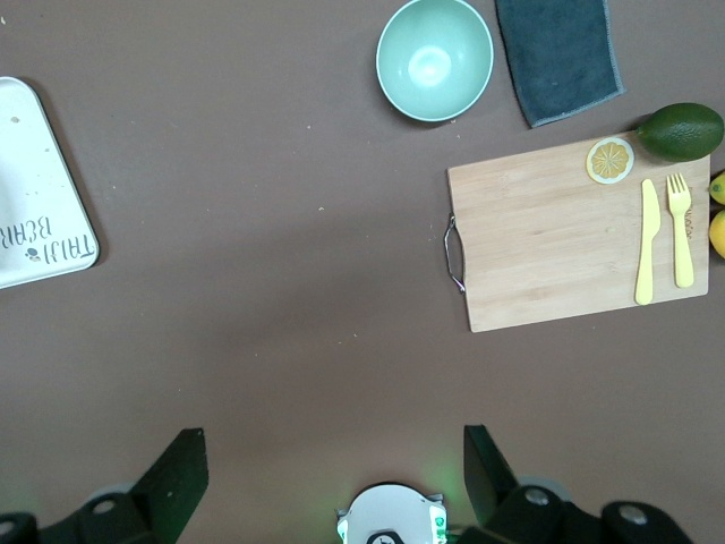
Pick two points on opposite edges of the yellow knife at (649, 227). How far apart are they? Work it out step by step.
Physical size ≈ 16.5 cm
Edge pixels: (644, 304), (652, 184)
Size in the image = √((652 - 644)² + (304 - 184)²) = 120 px
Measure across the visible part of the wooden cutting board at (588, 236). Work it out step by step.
Physical size ≈ 23.5 cm
Edge pixels: (573, 143), (601, 310)
Size in the image = √((601 - 573)² + (310 - 143)²) = 169 px
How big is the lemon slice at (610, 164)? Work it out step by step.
Physical size ≈ 5.8 cm
Edge pixels: (610, 137), (610, 184)
Size in the image = 184 - 137 = 47 px
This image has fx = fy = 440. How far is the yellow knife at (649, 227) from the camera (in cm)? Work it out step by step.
Distance = focal length × physical size / size in the image = 440 × 16.5 / 120 = 60.5 cm
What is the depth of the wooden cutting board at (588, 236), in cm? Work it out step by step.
Distance = focal length × physical size / size in the image = 440 × 23.5 / 169 = 61.2 cm
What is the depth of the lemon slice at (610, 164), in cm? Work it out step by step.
Distance = focal length × physical size / size in the image = 440 × 5.8 / 47 = 54.3 cm
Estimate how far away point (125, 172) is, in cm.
60.5
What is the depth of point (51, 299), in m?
0.661
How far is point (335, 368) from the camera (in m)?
0.672
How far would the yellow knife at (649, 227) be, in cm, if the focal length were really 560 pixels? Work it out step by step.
Distance = focal length × physical size / size in the image = 560 × 16.5 / 120 = 77.0 cm
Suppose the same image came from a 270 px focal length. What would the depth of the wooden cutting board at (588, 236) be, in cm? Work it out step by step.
Distance = focal length × physical size / size in the image = 270 × 23.5 / 169 = 37.5 cm
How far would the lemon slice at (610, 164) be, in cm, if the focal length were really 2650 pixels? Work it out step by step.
Distance = focal length × physical size / size in the image = 2650 × 5.8 / 47 = 327.0 cm
